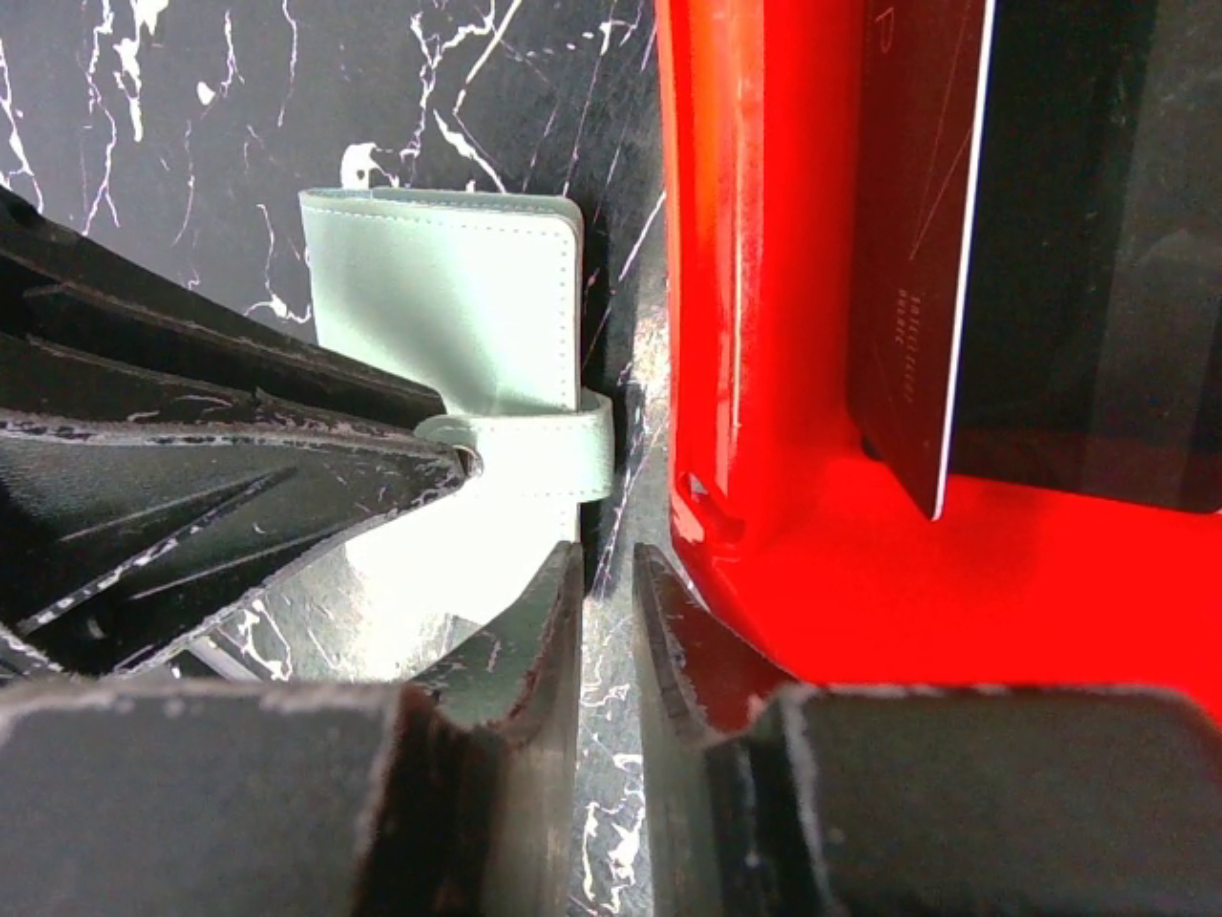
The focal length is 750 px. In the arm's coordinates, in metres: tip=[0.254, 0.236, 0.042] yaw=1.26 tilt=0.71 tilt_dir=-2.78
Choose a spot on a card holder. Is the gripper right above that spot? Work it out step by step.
Card holder: pixel (447, 291)
Going straight down, the gripper lands at: (675, 509)
Offset right in the picture ≈ -0.045 m
Offset up in the picture ≈ 0.050 m
Picture right, in the arm's axes = (cos(yaw), sin(yaw)) = (cos(1.26), sin(1.26)) = (0.306, 0.952)
Picture up, in the arm's axes = (-sin(yaw), cos(yaw)) = (-0.952, 0.306)
Move = offset right × picture right + offset up × picture up = -0.045 × (0.306, 0.952) + 0.050 × (-0.952, 0.306) = (-0.061, -0.028) m
Goal = tip + move = (0.254, 0.236) + (-0.061, -0.028) = (0.193, 0.208) m
Distance to move = √((-0.061)² + (-0.028)²) = 0.067 m
Lined up (within 0.02 m)? 0.067 ≥ 0.02, so no
